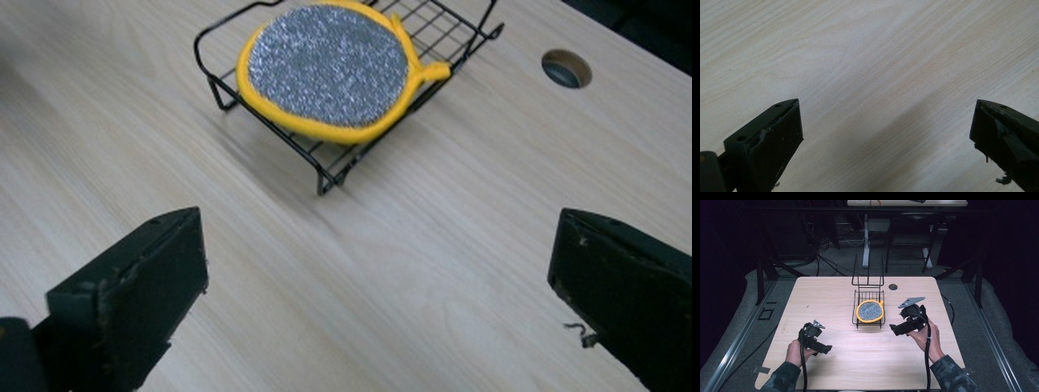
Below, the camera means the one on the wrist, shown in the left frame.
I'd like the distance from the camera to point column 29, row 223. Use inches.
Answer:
Around 9.3 in.
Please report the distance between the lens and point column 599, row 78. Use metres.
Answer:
I'd estimate 0.337 m.
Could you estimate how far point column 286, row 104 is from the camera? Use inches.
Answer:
It's about 8.6 in away.
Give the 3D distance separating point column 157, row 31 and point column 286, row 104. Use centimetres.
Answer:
That's roughly 18.4 cm.
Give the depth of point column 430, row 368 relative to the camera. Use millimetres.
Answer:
About 221 mm.
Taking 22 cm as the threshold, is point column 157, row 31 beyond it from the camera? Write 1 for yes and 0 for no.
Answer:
1
